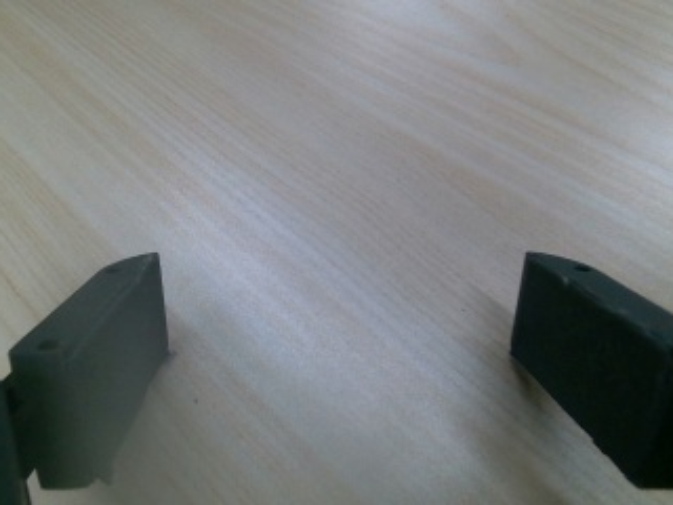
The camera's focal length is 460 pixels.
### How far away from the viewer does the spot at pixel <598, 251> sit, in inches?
4.8

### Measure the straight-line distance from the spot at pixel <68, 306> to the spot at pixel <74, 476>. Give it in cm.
2.4

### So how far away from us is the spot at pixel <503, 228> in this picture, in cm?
12.3

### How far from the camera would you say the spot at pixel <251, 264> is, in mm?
113

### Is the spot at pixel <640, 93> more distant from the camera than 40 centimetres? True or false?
False.

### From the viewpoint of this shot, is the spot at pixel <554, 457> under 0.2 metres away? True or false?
True.

